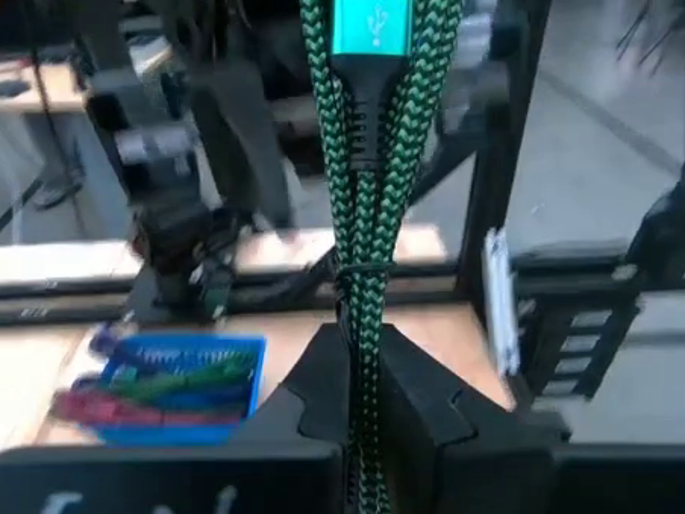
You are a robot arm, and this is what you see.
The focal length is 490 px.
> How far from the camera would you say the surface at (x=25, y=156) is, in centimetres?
About 278.1 centimetres.
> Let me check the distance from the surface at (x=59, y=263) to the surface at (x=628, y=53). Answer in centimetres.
Roughly 474.5 centimetres in a straight line.
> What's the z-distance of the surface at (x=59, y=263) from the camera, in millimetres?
It's roughly 686 millimetres from the lens.
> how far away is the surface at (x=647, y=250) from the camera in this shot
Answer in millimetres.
Its depth is about 620 millimetres.
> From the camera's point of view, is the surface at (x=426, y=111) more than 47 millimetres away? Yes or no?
Yes
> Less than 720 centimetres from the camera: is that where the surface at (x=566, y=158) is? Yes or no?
Yes
